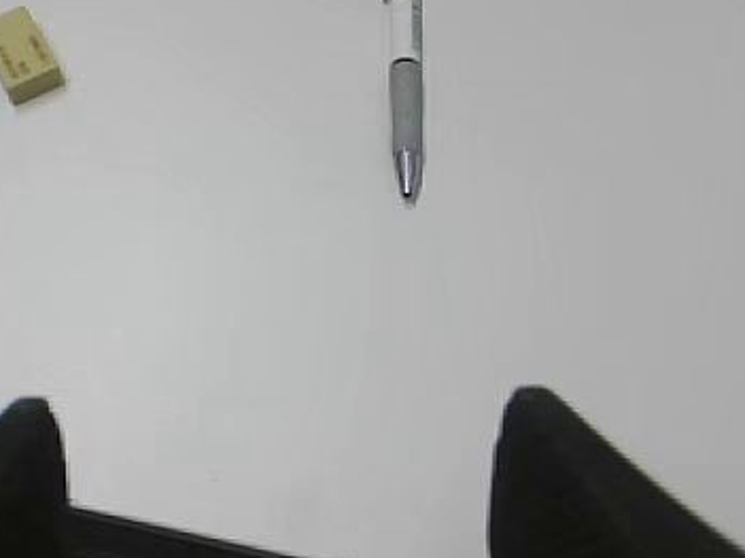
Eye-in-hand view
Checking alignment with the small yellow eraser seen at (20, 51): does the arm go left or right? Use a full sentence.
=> To grasp the small yellow eraser seen at (20, 51), the jaws have to slide left.
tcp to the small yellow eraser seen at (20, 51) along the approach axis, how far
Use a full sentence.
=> Ignoring sideways offset, the small yellow eraser seen at (20, 51) is ahead of the fingertips along the approach axis by 28.7 cm.
